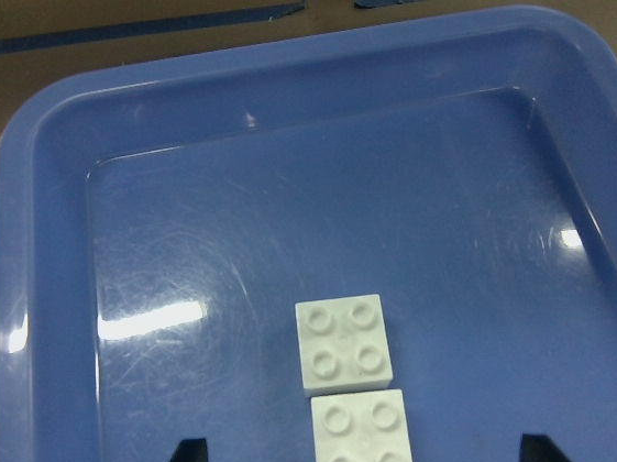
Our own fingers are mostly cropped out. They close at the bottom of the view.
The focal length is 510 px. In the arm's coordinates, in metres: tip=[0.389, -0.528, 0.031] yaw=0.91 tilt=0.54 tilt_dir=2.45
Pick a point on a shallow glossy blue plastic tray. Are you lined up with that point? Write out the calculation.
Shallow glossy blue plastic tray: at (466, 167)
Spot straight below the gripper: (360, 454)
Error right in the picture ~ 0.056 m
Error up in the picture ~ 0.125 m
Picture right, in the arm's axes = (cos(yaw), sin(yaw)) = (cos(0.91), sin(0.91)) = (0.614, 0.790)
Picture up, in the arm's axes = (-sin(yaw), cos(yaw)) = (-0.790, 0.614)
Move = error right * picture right + error up * picture up = 0.056 * (0.614, 0.790) + 0.125 * (-0.790, 0.614) = (-0.064, 0.121) m
Target = tip + move = (0.389, -0.528) + (-0.064, 0.121) = (0.325, -0.407) m
Length of the move = sqrt((-0.064)**2 + 0.121**2) = 0.137 m
Lined up (within 0.02 m)? 0.137 >= 0.02, so no
